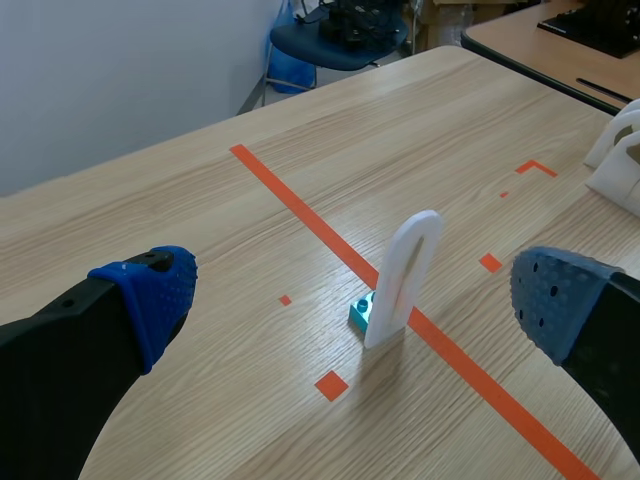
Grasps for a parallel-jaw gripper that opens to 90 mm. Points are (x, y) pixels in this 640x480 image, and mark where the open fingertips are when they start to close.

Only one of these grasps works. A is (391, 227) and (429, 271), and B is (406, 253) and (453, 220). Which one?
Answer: A

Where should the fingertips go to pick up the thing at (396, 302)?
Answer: [[382, 222], [435, 280]]

